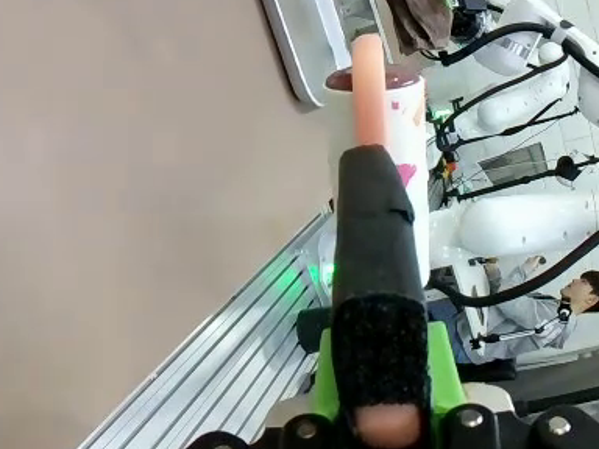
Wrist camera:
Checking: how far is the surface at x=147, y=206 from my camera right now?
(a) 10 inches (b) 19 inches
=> b
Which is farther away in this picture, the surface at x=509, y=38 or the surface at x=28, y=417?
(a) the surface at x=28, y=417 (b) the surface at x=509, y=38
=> b
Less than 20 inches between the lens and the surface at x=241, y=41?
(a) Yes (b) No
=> b
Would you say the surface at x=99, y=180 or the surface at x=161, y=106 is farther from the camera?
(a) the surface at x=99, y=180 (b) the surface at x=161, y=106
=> b
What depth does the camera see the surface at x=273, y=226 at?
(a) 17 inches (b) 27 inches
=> b
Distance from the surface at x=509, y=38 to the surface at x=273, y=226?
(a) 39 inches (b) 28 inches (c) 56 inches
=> b
